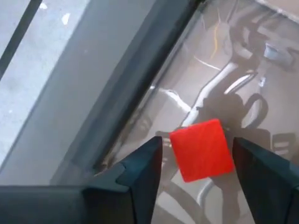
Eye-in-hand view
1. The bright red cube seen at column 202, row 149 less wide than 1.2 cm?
no
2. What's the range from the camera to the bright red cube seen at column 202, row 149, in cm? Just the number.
10.6
